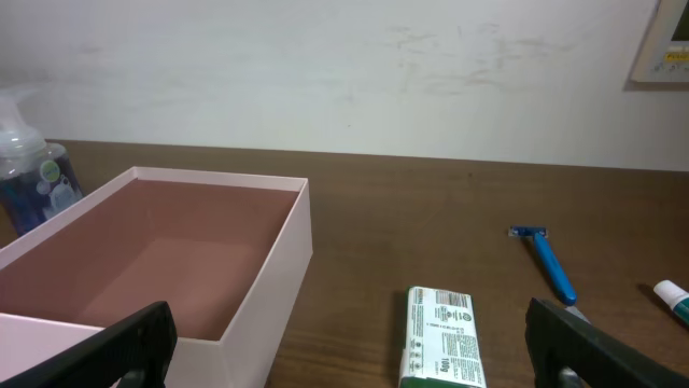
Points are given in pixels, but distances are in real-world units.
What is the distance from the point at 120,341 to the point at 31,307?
0.284m

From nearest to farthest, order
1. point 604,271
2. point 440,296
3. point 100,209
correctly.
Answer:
1. point 440,296
2. point 100,209
3. point 604,271

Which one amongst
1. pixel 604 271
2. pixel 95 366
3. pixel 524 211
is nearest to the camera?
pixel 95 366

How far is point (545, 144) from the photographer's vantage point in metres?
0.588

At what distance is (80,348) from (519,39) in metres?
0.611

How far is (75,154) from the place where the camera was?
63.7 cm

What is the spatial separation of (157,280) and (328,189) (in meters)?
0.255

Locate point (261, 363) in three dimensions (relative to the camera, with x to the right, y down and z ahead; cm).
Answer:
(-5.7, 12.1, 24.5)

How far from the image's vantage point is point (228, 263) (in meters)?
0.376

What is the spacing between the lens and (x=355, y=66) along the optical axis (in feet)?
1.869

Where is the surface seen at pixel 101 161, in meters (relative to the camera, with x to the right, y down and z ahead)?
(-0.424, -0.056, 0.613)

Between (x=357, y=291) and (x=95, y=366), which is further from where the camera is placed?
(x=357, y=291)

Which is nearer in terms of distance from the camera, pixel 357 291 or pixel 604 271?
pixel 357 291

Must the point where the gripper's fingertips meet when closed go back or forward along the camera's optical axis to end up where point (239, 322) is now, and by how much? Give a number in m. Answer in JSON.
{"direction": "forward", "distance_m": 0.107}

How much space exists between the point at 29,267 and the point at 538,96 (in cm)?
66.1

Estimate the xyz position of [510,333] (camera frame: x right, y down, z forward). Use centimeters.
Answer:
(14.4, 12.0, 29.6)

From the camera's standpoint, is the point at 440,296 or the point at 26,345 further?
the point at 440,296

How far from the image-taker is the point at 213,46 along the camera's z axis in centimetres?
58.1

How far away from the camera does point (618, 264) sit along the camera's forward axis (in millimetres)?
371

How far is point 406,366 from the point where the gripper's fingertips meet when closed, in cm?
17.6

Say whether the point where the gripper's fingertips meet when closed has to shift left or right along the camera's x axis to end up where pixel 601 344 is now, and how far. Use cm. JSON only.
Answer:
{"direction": "right", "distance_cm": 5.2}

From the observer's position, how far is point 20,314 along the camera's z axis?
263mm

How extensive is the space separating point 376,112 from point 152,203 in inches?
14.81

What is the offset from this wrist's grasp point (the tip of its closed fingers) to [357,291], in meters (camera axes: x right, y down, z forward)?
(0.016, 0.061, 0.246)

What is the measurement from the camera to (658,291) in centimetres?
32.1

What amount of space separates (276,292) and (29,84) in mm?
728

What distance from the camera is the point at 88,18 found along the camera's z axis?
58.4 centimetres
